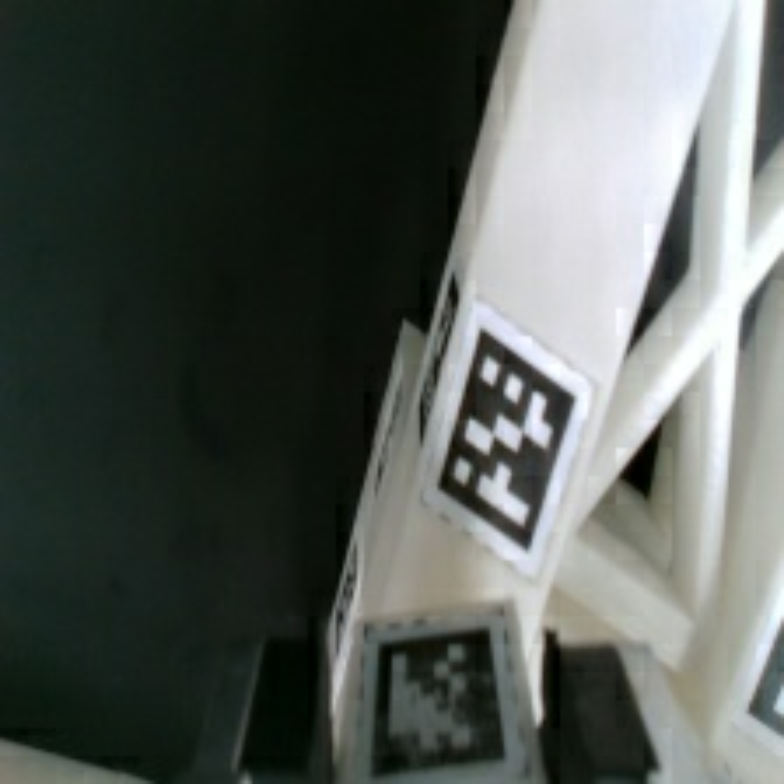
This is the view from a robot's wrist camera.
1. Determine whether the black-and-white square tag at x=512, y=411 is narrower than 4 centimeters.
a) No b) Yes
b) Yes
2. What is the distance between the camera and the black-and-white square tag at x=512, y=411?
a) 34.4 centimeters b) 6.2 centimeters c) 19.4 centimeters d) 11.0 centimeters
d) 11.0 centimeters
